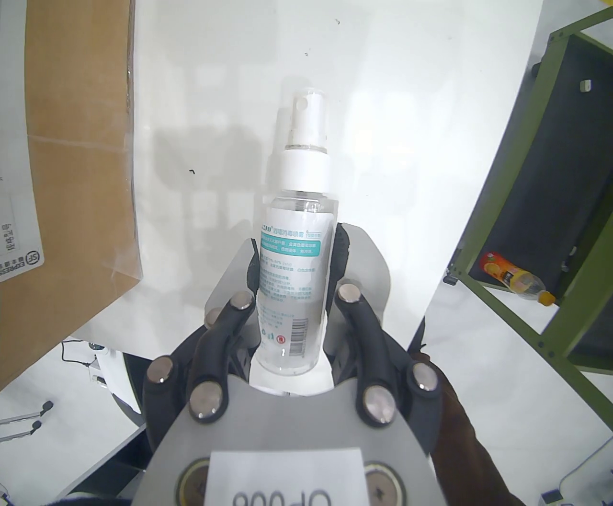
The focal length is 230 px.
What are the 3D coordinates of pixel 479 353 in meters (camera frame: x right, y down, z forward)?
(0.759, 0.450, 0.905)

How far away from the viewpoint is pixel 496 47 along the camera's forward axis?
0.371ft

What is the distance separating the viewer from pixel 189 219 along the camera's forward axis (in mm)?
172

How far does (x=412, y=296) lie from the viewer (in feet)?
0.563

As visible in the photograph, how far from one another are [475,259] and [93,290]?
796mm

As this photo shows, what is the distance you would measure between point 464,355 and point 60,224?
1240 mm

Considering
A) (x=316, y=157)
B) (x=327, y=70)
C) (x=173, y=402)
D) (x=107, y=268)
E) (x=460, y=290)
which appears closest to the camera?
(x=173, y=402)

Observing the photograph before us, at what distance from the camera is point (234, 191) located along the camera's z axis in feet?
0.526

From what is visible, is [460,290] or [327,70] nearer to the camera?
[327,70]

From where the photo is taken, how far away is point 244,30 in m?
0.125

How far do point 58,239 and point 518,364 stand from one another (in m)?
1.444

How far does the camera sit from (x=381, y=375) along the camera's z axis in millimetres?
62

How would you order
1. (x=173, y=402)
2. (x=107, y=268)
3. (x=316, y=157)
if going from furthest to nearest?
(x=107, y=268) → (x=316, y=157) → (x=173, y=402)

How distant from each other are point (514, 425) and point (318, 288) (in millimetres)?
1684

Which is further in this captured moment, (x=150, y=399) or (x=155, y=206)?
(x=155, y=206)

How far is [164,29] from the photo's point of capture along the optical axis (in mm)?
128

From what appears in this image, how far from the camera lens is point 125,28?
0.128 m

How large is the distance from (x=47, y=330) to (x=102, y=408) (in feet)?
5.808

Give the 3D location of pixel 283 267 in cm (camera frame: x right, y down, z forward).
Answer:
(-0.7, 1.0, 10.7)

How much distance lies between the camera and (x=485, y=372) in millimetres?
936

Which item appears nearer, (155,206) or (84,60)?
(84,60)

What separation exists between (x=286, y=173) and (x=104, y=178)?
0.406 feet

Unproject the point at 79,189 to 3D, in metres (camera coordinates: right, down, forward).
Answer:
(-0.125, -0.032, 0.127)
